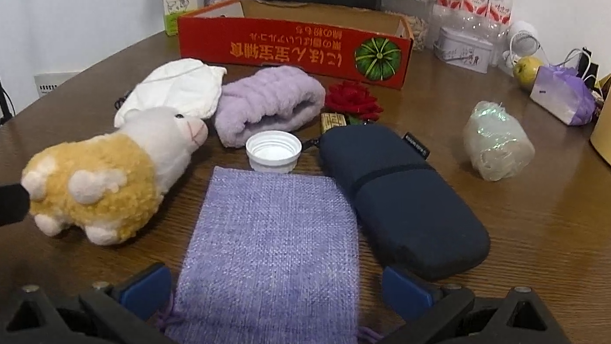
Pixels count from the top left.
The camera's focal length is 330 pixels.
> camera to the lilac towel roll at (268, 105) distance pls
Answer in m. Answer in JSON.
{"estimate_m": 0.245}
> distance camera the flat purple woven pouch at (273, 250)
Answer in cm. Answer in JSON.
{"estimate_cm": 17.8}
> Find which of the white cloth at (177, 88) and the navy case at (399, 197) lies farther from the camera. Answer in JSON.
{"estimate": "white cloth"}
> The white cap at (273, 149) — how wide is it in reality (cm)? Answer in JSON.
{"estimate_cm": 4.0}
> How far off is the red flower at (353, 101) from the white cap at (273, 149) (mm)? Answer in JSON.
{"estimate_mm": 104}
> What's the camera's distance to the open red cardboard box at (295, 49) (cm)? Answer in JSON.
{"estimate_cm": 39.1}
